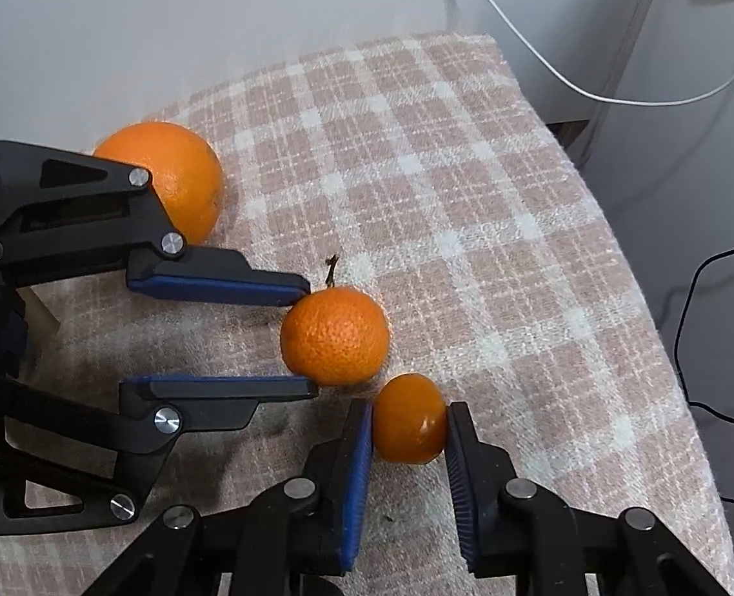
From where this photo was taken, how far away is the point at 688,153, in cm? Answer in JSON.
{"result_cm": 23.9}
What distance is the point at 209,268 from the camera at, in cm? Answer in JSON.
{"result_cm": 11.7}
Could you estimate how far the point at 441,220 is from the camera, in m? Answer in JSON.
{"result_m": 0.168}
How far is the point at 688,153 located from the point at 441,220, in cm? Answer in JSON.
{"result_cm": 26.5}
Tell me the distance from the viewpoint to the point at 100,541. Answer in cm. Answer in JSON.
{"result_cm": 12.3}
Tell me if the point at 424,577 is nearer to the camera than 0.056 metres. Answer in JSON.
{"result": false}
